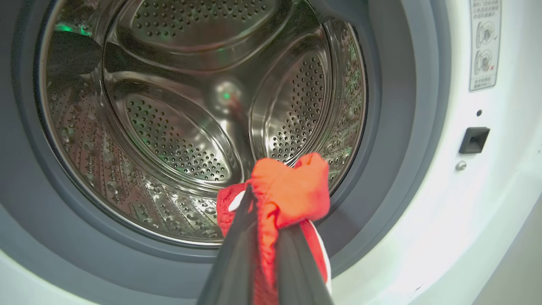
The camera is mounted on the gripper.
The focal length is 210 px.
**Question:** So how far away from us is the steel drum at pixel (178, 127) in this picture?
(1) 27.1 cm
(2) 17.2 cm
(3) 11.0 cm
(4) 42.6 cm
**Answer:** (4) 42.6 cm

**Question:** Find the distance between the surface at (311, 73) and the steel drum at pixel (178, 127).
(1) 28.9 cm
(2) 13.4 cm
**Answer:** (1) 28.9 cm

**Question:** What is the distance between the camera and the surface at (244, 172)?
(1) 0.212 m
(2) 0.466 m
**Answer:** (2) 0.466 m

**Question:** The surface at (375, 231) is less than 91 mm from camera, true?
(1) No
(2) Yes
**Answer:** (1) No

